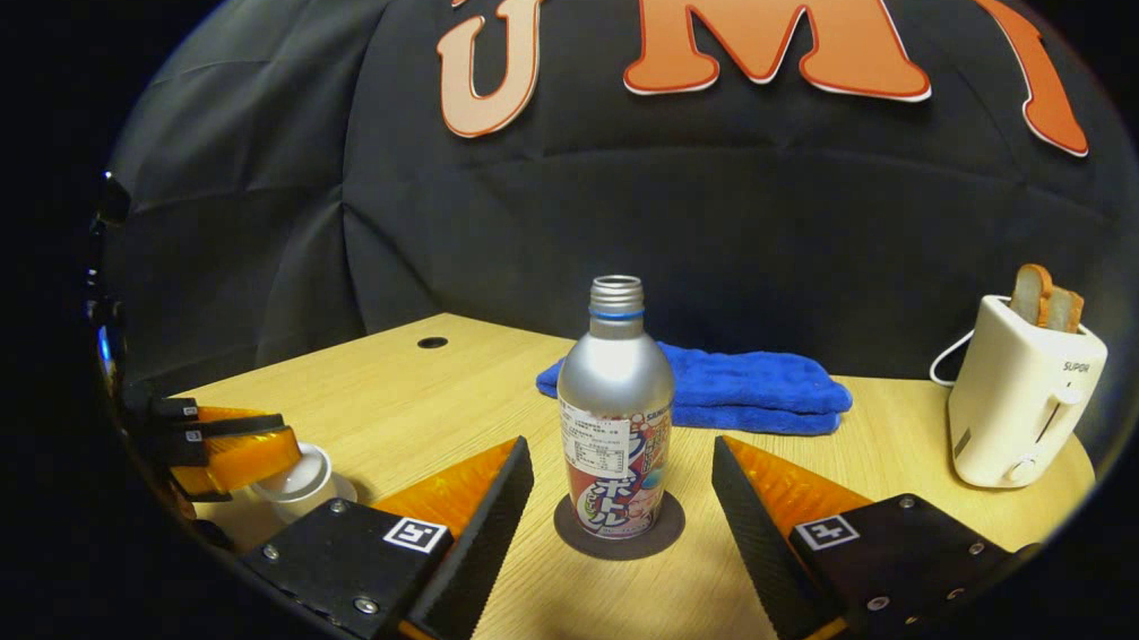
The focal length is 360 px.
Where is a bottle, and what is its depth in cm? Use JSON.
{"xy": [617, 375], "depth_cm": 14.4}
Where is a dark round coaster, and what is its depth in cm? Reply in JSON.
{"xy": [606, 548], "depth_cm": 16.4}
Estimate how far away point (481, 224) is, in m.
0.525
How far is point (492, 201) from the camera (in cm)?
50.4
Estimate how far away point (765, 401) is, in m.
0.295
